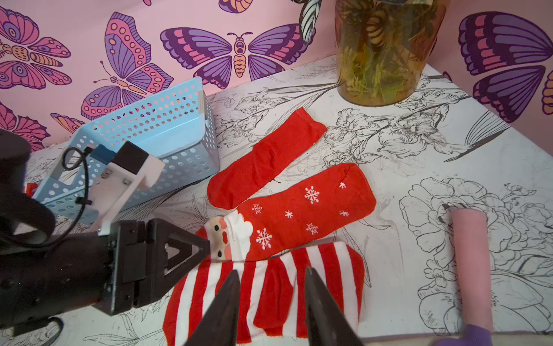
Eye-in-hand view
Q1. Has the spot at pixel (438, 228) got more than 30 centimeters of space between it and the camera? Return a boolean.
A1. false

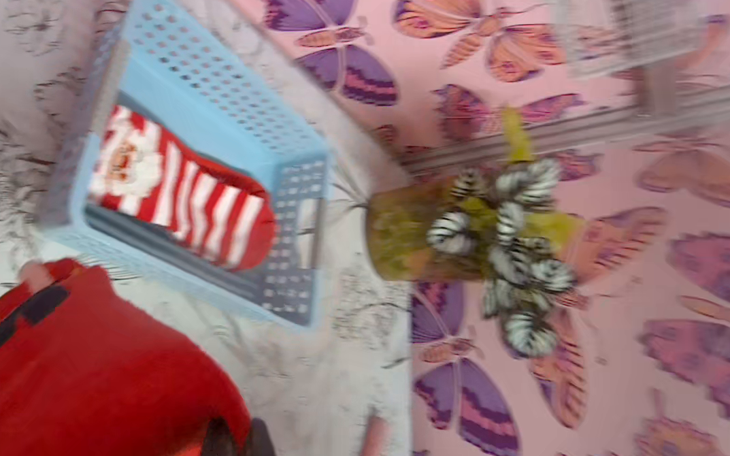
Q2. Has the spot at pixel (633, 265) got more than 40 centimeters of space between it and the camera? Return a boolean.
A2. true

